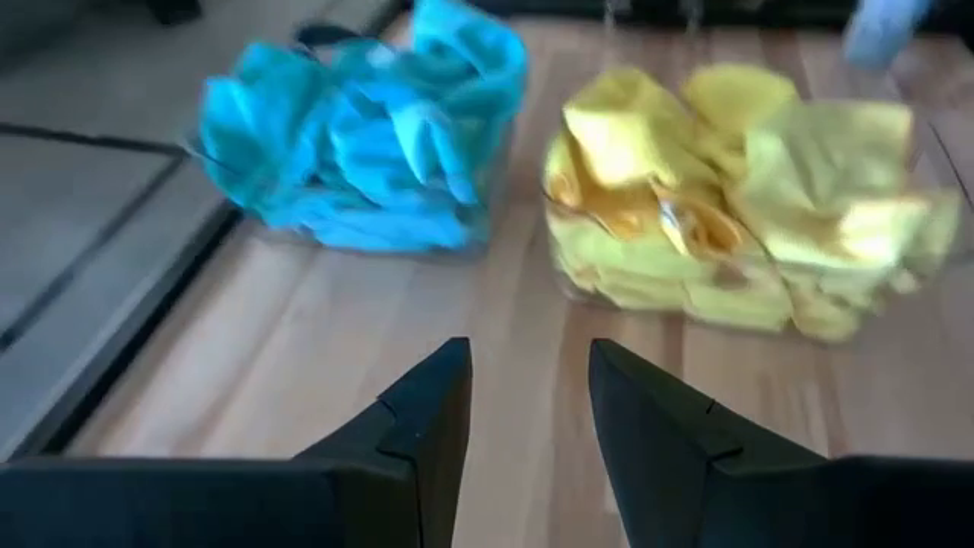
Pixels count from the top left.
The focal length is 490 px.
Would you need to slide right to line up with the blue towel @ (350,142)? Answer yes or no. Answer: no
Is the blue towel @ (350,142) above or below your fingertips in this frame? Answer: In the frame, the blue towel @ (350,142) is above the fingertips.
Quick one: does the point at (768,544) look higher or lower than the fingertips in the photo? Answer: In the photo, the point at (768,544) appears lower than the fingertips.
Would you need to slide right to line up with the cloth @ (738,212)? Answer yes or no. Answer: yes
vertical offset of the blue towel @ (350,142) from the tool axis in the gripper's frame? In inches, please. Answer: Go 1.1 in up.
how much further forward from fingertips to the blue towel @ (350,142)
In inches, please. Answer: Looks like 10.2 in.
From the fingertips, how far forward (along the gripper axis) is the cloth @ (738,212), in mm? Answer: I'd say 200 mm.
